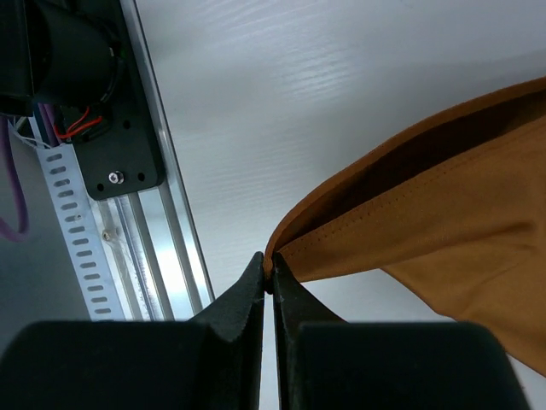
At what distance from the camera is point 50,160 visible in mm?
280

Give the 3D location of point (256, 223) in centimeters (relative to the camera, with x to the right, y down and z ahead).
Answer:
(-1.1, 1.3, 24.8)

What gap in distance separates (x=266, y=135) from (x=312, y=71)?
5.2cm

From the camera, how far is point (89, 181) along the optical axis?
26.5cm

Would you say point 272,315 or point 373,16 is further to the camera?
point 373,16

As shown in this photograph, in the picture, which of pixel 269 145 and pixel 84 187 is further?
pixel 84 187

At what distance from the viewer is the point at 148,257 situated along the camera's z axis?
27.1cm

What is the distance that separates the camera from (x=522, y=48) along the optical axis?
0.604 feet

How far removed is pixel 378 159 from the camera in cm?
19.8

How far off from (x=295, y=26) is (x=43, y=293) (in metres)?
0.320

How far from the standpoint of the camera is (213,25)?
227 millimetres

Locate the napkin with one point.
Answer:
[444,206]

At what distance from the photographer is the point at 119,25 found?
0.234 meters

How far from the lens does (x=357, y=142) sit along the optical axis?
0.218 metres

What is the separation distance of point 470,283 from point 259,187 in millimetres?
150

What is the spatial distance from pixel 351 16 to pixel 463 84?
0.257 ft

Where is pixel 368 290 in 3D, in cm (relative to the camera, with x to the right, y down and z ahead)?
(6.9, 6.0, 23.7)

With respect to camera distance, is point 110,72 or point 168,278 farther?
point 168,278
